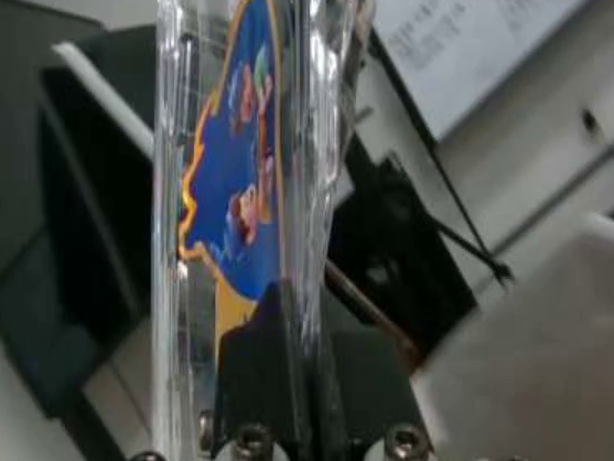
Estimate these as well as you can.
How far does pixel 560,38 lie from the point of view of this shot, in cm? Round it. about 255 cm
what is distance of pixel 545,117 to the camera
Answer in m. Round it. about 2.61 m
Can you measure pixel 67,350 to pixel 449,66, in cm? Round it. about 201 cm
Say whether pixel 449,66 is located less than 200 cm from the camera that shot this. no
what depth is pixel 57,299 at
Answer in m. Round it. about 0.77 m
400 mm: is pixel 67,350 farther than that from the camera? yes
